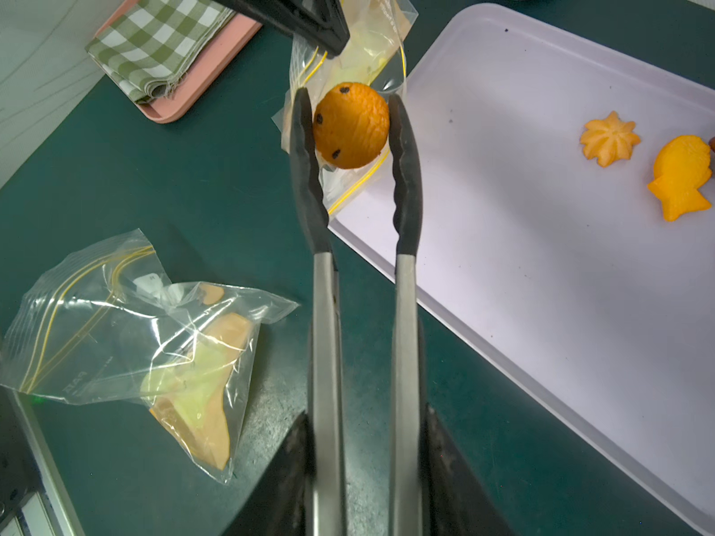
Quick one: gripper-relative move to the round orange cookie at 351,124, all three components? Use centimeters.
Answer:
0.6 centimetres to the left, 8.0 centimetres up, 6.7 centimetres forward.
